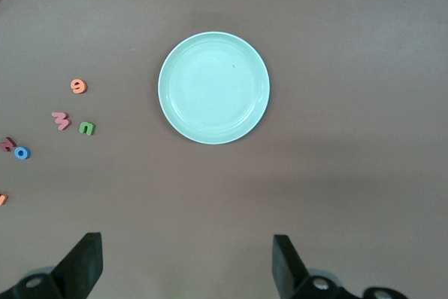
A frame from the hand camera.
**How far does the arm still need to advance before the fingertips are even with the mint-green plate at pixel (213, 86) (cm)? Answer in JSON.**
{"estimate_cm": 38.9}

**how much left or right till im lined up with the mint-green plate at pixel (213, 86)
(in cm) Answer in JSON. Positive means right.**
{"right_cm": 2.1}

